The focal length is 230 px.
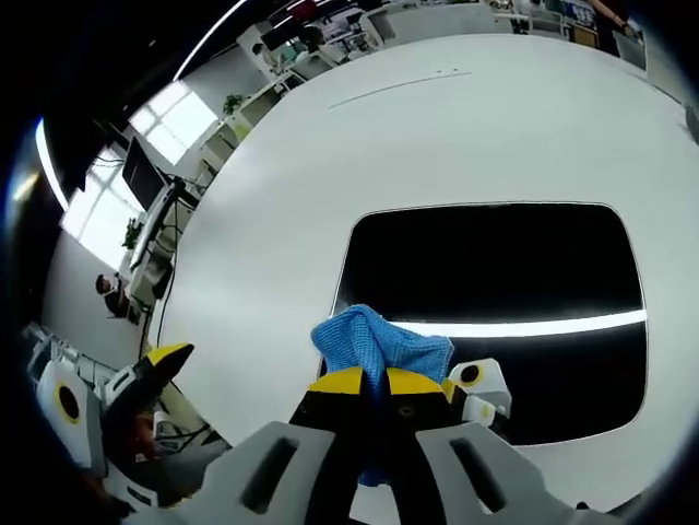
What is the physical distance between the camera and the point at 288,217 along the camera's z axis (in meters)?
0.259

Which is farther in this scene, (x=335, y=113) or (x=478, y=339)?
(x=335, y=113)

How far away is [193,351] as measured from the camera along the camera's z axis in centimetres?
23.9

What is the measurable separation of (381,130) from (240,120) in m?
3.731

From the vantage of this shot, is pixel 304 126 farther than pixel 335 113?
Yes

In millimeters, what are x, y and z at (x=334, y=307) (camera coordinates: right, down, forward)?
(-21, 31, 169)

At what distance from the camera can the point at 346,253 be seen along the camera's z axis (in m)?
0.188

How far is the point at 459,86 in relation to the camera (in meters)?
0.260

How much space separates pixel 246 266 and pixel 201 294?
4.63 inches

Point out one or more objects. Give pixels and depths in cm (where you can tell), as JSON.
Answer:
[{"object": "mirror", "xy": [492, 263]}, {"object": "blue cleaning cloth", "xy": [377, 341], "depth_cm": 11.4}]

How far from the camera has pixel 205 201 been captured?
1.686 feet

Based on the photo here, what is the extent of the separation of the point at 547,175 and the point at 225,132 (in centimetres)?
464.9

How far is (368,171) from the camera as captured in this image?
0.769 ft

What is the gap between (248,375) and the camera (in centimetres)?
18.0

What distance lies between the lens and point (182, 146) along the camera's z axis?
2964 mm

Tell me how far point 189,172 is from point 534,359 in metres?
5.000

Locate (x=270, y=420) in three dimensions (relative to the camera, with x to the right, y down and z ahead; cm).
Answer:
(-7.7, 13.0, 15.0)

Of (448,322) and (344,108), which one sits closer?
(448,322)
